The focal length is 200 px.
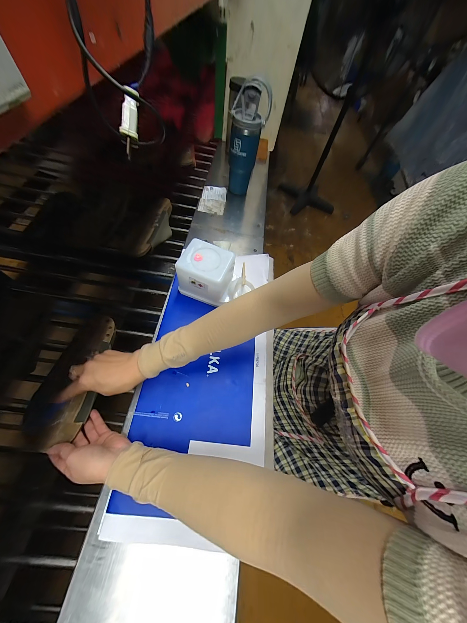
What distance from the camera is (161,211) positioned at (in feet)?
2.102

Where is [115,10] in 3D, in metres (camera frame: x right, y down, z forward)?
(-0.114, -0.289, 0.193)

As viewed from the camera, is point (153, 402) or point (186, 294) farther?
point (186, 294)

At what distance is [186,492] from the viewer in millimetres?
250

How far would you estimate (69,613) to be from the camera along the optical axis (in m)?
0.270

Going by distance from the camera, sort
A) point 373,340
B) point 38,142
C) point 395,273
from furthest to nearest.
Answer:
point 38,142 → point 373,340 → point 395,273

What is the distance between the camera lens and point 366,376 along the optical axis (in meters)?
0.227

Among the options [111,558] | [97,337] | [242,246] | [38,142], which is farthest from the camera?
[38,142]

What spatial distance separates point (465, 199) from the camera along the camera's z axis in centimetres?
15.9

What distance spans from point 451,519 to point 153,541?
1.233 ft

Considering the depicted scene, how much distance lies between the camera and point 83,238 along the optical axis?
61.4cm

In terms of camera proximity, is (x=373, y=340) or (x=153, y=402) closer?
(x=373, y=340)

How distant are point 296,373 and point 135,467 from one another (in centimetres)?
32.1

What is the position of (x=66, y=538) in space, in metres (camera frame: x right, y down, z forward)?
(-0.442, 0.600, 0.530)

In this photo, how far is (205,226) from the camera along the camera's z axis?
24.92 inches

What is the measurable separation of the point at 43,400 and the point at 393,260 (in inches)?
22.24

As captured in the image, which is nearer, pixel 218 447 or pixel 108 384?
pixel 108 384

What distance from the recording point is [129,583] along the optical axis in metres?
0.285

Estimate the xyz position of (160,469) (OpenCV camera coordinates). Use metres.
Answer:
(-0.100, 0.215, 0.273)

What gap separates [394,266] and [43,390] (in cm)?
57.2

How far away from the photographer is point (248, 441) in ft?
1.211

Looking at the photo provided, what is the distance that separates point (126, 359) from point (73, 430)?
155mm

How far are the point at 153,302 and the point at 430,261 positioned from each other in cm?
80.2
